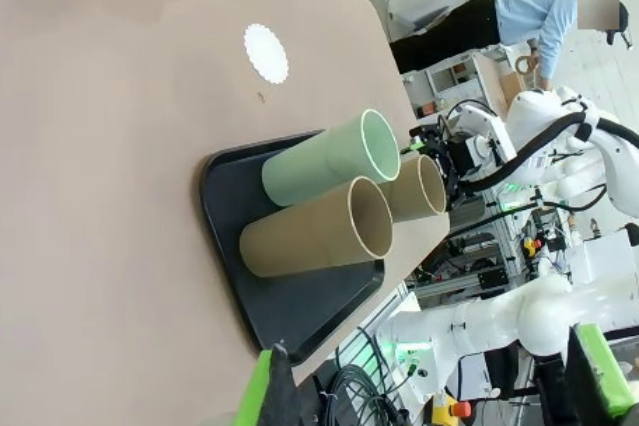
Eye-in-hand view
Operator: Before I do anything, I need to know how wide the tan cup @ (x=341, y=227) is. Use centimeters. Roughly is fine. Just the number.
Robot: 7
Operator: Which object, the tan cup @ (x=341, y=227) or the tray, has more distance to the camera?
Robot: tray
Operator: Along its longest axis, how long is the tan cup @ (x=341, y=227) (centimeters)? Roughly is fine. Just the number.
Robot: 17
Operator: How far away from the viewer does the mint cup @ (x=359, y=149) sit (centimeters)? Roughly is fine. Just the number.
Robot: 55
